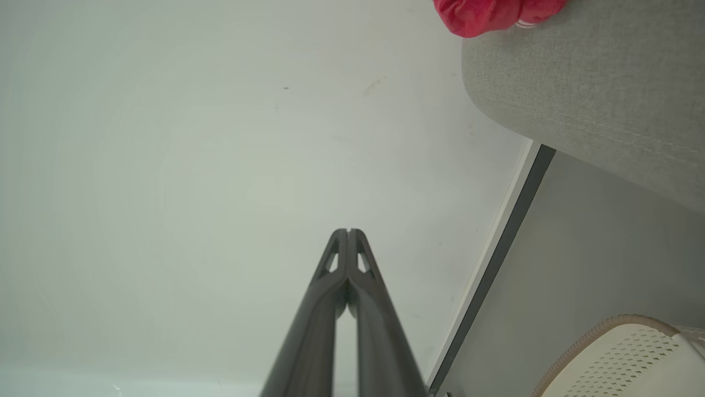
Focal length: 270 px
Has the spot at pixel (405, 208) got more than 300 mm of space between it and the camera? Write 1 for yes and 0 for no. 1
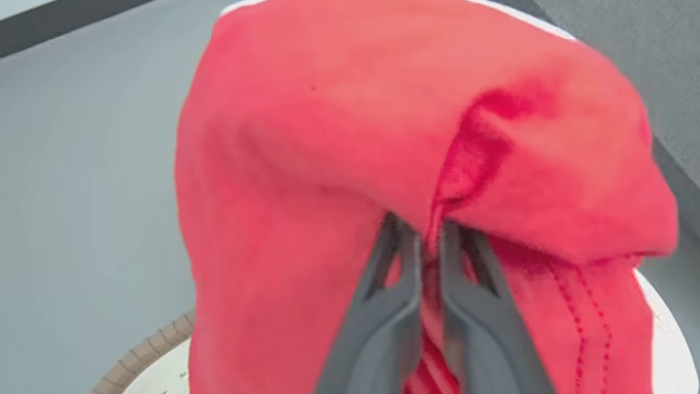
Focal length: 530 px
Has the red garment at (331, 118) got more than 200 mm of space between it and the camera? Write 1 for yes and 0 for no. 0
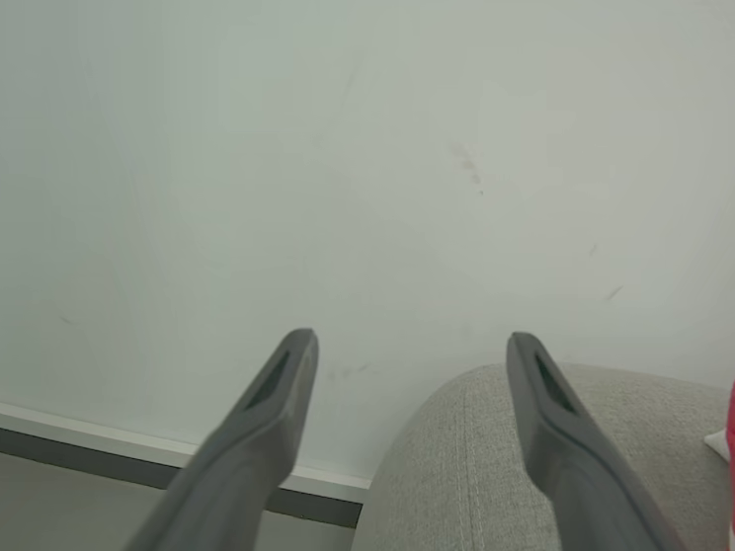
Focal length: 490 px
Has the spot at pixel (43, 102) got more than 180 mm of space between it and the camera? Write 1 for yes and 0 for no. 1
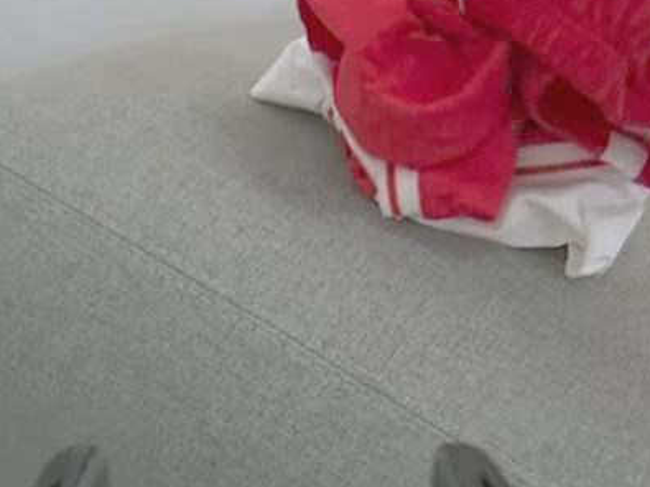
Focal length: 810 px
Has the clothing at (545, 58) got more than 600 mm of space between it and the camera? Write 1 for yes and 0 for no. 0
